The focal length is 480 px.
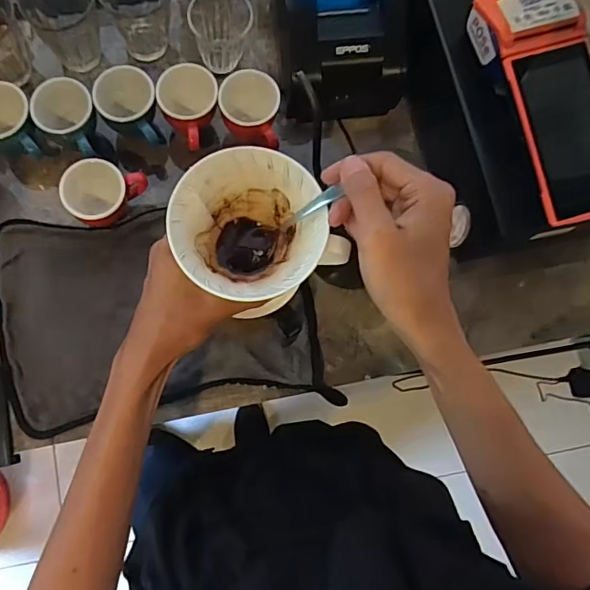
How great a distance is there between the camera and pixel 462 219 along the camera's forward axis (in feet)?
1.303

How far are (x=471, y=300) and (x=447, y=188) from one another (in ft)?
0.866

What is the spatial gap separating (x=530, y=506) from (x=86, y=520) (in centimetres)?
29.4

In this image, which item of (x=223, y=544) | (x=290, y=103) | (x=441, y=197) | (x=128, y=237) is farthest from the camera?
(x=290, y=103)

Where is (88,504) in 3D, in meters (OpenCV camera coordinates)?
(-0.141, 0.143, 0.306)

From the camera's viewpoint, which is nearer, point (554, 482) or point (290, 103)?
point (554, 482)

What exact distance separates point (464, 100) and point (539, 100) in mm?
140

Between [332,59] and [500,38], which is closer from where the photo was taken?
[500,38]

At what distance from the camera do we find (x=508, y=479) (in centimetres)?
32.5

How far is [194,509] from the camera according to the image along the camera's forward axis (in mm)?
450

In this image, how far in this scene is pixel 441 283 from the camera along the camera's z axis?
31.8 cm

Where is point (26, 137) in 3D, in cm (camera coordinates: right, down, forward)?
(-28.0, -16.4, 47.4)

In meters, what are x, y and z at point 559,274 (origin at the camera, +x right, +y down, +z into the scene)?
(0.283, -0.021, 0.557)

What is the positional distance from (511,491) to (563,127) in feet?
1.338

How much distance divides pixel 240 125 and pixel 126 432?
1.094 feet

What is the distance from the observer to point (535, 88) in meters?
0.570

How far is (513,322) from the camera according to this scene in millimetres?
550

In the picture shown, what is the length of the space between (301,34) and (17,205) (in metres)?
0.356

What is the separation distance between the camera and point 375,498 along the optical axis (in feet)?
1.291

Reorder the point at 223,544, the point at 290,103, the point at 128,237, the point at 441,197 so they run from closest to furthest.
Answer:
the point at 441,197 < the point at 223,544 < the point at 128,237 < the point at 290,103

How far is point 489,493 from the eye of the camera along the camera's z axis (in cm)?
34.2

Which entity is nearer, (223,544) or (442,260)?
(442,260)

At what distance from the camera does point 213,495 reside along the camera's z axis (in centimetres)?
46.0
